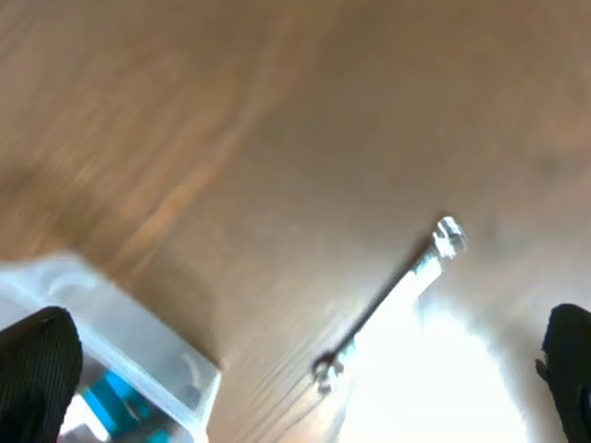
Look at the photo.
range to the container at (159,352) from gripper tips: 31.5 centimetres.
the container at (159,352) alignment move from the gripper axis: Left: 10.9 centimetres, then down: 21.1 centimetres.
